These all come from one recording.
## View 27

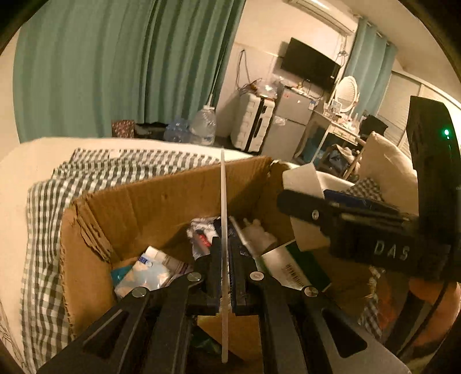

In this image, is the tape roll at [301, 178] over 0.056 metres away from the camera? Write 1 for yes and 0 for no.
1
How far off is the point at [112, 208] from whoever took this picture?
around 0.159 metres
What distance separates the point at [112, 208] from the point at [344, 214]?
around 0.197 metres
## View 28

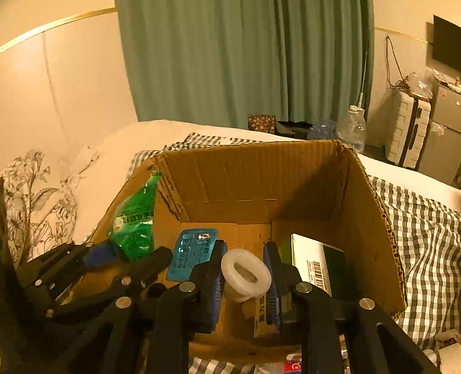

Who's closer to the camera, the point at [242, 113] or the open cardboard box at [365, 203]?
the open cardboard box at [365, 203]
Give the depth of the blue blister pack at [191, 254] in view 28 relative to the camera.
around 0.305 metres
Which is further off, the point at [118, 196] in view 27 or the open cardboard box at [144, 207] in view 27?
the open cardboard box at [144, 207] in view 27
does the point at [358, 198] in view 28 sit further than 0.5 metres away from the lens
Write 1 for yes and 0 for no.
0
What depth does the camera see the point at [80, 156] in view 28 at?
around 0.610 metres
